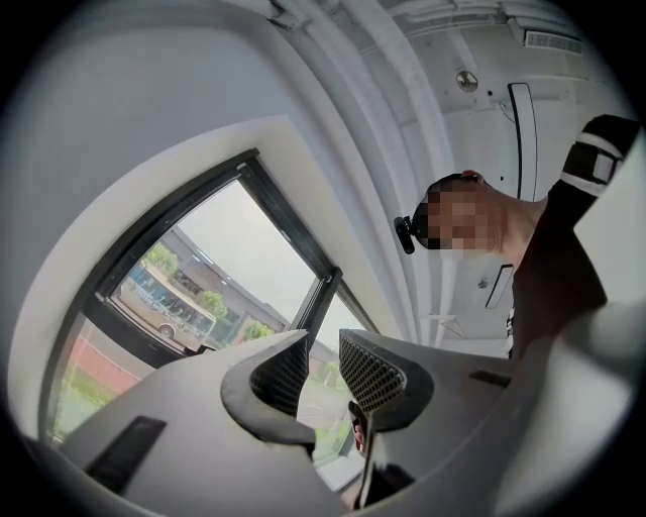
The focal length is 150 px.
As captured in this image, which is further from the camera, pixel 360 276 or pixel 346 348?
pixel 360 276

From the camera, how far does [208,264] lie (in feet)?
1.77

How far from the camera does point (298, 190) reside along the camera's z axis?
0.69 m

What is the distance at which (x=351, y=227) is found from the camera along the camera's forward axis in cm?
73.6

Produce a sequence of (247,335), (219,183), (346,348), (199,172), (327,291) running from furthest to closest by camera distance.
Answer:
(327,291), (247,335), (219,183), (199,172), (346,348)

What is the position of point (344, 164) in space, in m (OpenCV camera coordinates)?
(0.105, -0.471, 0.697)

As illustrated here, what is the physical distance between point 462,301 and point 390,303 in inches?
28.46

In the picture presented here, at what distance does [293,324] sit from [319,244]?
495mm

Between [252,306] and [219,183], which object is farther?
[252,306]

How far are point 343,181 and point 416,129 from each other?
0.41 meters

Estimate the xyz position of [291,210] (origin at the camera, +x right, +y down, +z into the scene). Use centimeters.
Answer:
(-17.4, -24.8, 78.1)

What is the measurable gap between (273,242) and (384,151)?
27.29 inches

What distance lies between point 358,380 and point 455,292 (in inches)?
57.31

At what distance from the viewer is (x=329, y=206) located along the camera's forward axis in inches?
27.27

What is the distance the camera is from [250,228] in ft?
2.26

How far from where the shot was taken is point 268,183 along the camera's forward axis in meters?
0.68

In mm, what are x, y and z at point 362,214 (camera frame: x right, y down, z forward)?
(221, -242, 833)

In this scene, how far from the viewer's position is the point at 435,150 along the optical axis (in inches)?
19.52

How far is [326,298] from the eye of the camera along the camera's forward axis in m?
0.92

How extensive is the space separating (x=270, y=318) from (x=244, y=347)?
0.76m

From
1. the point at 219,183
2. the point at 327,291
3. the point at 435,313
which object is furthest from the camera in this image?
the point at 435,313

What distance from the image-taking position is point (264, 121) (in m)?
0.40

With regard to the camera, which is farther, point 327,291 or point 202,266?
point 327,291
